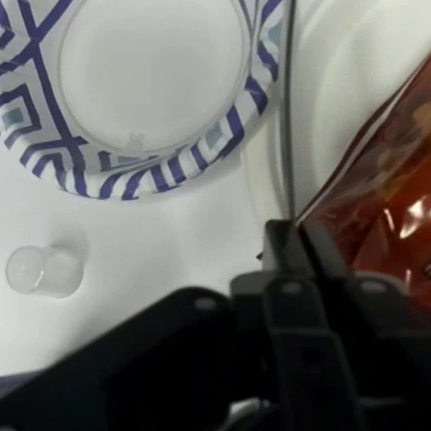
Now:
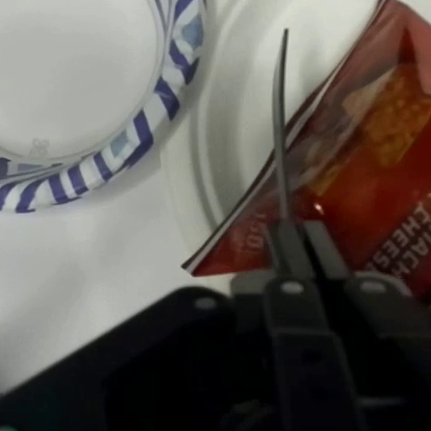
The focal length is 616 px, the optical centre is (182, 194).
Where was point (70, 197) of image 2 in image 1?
[171, 185]
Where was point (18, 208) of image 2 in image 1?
[124, 196]
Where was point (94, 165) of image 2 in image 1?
[191, 156]
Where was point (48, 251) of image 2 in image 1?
[146, 235]
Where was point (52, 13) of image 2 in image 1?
[145, 18]
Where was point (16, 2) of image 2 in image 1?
[112, 9]
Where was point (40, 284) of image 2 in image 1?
[139, 264]
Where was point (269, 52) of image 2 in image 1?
[349, 49]
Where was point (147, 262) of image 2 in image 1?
[236, 245]
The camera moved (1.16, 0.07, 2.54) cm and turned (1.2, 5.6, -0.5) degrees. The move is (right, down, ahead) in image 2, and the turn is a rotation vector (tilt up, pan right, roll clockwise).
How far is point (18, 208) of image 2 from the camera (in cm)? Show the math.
Match in image 1: (124, 196)
Lens distortion: small
Without the rotation = (124, 196) rotated by (-1.2, -5.6, 0.5) degrees = (62, 208)
Shift in x = 62 − 18 = 44 px
Pixels from centre = 62 − 182 = -120 px
Depth = (focal length × move right − pixels from centre × move ahead) ÷ shift = (616 × 1.16 − (-120) × 2.54) ÷ 44 = (714.56 − (-304.8)) ÷ 44 = 1019.36 ÷ 44 = 23.2 cm
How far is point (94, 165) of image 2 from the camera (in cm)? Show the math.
Match in image 1: (191, 156)
Lens distortion: small
Without the rotation = (191, 156) rotated by (-1.2, -5.6, 0.5) degrees = (131, 169)
Shift in x = 131 − 94 = 37 px
Pixels from centre = 131 − 182 = -51 px
Depth = (focal length × move right − pixels from centre × move ahead) ÷ shift = (616 × 1.16 − (-51) × 2.54) ÷ 37 = (714.56 − (-129.54)) ÷ 37 = 844.1 ÷ 37 = 22.8 cm
